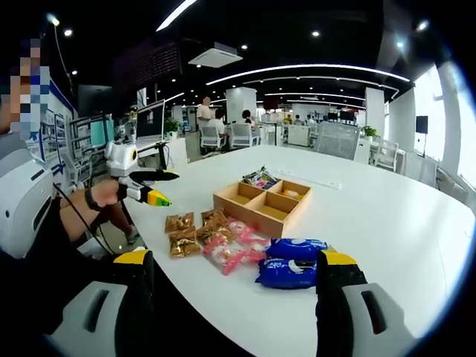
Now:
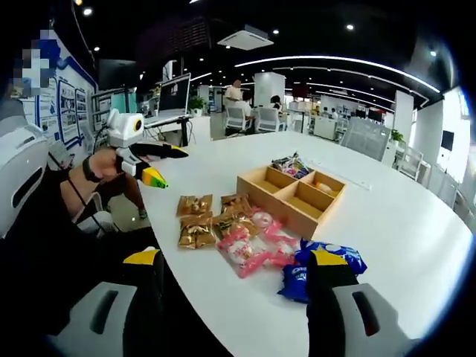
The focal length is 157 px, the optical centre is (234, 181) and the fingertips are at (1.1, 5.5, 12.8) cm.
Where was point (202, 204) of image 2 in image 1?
[186, 220]
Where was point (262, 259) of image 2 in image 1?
[239, 257]
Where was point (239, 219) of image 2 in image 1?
[217, 229]
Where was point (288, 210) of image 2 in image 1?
[258, 216]
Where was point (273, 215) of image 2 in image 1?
[246, 222]
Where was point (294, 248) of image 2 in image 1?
[265, 246]
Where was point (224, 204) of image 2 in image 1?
[204, 219]
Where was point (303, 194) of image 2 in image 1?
[272, 202]
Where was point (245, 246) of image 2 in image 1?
[224, 249]
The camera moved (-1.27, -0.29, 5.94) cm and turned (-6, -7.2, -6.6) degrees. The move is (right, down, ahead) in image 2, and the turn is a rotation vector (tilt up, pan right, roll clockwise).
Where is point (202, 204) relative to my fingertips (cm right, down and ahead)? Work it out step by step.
Same point in image 1: (186, 220)
Lens distortion: small
Without the rotation = (186, 220) rotated by (6, 7.2, 6.6) degrees = (205, 198)
Disparity in y = 198 − 204 = -6 px, too small to triangulate
Depth by eye ≈ 31.7 cm
Right of the camera = (x − centre x) × depth / focal length = (202 − 234) × 31.7 / 157 = -6.5 cm
Down from the camera = (y − centre y) × depth / focal length = (204 − 181) × 31.7 / 157 = 4.6 cm
Offset = (right, down, depth) − fingertips = (-6.5, 4.6, 31.7) − (1.1, 5.5, 12.8) = (-7.6, -0.9, 18.9) cm
Between the fingers? no
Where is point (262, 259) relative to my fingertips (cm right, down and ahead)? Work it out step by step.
Same point in image 1: (239, 257)
Lens distortion: small
Without the rotation = (239, 257) rotated by (6, 7.2, 6.6) degrees = (251, 239)
Disparity in y = 239 − 259 = -20 px
Pixels from centre = 239 − 181 = 58 px
Depth = (focal length × move down − pixels from centre × move ahead) / disparity = (157 × (-0.29) − 58 × 5.94) / (-20) = (-45.53 − 344.52) / (-20) = -390.05 / (-20) = 19.5 cm
Right of the camera ≈ 3.8 cm
Down from the camera ≈ 10.7 cm
Offset = (right, down, depth) − fingertips = (3.8, 10.7, 19.5) − (1.1, 5.5, 12.8) = (2.7, 5.2, 6.7) cm
Between the fingers? no
